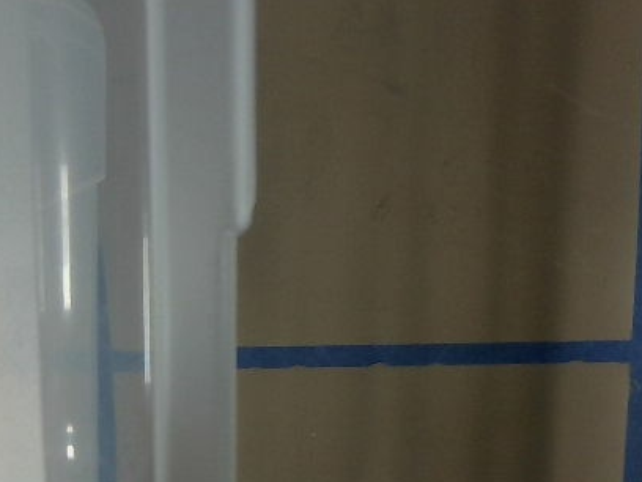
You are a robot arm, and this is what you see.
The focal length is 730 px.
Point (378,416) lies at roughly 12.7 in from the camera.
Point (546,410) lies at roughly 12.8 in from the camera.
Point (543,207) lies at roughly 12.2 in from the camera.
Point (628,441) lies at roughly 12.9 in from the camera.
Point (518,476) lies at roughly 12.9 in from the camera.
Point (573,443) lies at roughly 12.9 in from the camera.
